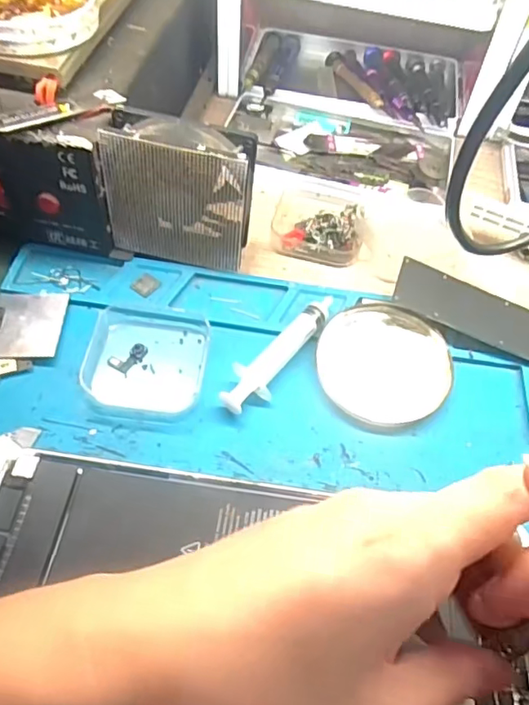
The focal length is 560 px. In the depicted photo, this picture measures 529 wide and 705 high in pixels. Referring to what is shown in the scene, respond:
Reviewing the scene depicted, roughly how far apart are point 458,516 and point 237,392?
14.8cm

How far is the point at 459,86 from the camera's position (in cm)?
47.4

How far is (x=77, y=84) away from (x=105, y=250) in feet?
0.301

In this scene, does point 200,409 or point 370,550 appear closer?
point 370,550

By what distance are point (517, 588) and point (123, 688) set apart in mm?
116

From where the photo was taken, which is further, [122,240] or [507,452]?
[122,240]

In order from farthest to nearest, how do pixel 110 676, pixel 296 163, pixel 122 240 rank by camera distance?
pixel 296 163 → pixel 122 240 → pixel 110 676

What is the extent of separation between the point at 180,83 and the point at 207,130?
0.439ft

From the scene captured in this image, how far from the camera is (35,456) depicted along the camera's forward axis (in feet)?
0.879

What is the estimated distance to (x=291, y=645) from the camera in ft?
0.479

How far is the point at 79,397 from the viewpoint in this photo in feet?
0.959

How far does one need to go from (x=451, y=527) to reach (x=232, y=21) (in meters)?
0.400

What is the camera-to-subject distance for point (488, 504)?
16.6 centimetres

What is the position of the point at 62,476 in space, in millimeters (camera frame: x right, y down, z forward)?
(-96, 59, 264)

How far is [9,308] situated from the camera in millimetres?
317

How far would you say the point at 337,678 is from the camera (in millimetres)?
147

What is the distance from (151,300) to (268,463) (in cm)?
12.1

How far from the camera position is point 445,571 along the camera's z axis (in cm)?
15.6

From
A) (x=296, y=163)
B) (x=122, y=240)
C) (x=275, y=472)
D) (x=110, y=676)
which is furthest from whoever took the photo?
(x=296, y=163)

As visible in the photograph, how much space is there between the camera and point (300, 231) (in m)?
0.375

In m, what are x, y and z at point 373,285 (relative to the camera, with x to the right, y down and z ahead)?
(0.071, -0.044, 0.363)

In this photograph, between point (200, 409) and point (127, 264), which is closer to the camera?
point (200, 409)

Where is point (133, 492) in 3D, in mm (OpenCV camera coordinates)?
(-62, 66, 262)
